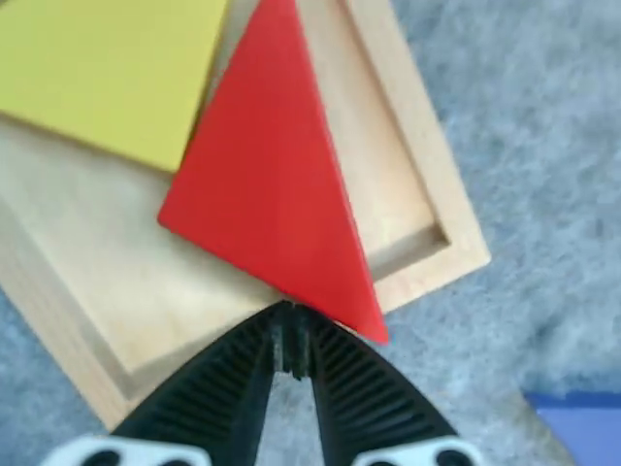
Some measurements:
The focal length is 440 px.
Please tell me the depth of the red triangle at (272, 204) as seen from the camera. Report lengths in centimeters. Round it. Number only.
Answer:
11
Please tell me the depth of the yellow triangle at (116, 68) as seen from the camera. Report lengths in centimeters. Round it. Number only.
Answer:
10
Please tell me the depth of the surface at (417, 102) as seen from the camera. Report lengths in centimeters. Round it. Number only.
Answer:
11
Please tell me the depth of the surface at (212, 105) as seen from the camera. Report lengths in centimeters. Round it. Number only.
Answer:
11
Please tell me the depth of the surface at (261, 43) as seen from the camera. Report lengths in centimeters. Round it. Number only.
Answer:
10
